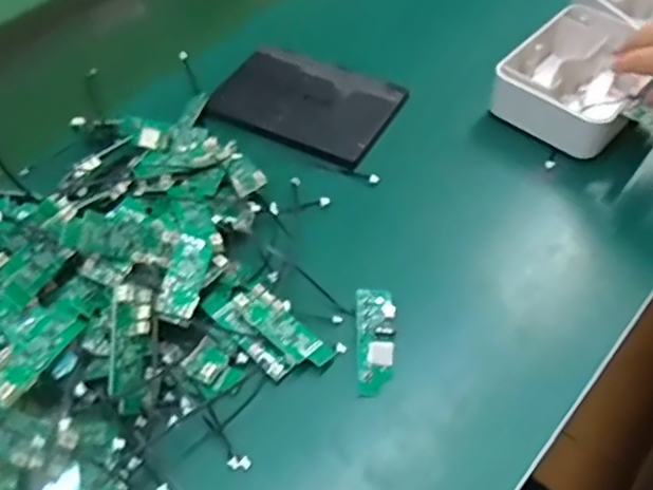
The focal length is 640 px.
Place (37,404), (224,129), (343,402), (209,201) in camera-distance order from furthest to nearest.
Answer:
1. (224,129)
2. (209,201)
3. (343,402)
4. (37,404)

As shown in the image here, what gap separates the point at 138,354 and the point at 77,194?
140 millimetres

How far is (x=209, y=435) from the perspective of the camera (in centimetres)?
37.0

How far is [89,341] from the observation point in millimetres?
367

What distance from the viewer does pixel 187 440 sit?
0.369 metres

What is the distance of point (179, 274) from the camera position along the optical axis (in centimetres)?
40.3

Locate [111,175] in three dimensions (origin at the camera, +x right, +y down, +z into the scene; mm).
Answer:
(-155, -50, 464)

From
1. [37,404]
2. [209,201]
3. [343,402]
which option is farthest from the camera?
[209,201]

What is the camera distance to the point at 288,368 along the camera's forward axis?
0.395 m

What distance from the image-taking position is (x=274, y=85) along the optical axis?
55.6 centimetres

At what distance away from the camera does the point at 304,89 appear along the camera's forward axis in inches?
21.69

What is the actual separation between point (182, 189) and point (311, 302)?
0.433 feet

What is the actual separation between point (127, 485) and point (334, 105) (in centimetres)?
32.9

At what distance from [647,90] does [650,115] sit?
1.8 centimetres

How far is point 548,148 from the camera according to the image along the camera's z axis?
50.4cm

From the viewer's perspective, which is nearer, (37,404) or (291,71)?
(37,404)

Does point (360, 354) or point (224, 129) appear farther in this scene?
point (224, 129)

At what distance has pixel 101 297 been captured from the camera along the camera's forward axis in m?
0.374

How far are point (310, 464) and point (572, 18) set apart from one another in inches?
16.33

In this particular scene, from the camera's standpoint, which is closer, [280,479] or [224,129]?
[280,479]

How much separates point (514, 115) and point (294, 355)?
10.45 inches

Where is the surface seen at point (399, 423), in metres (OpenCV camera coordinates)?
(0.043, 0.104, 0.375)

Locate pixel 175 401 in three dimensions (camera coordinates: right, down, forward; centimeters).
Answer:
(-9.0, 9.4, 38.6)
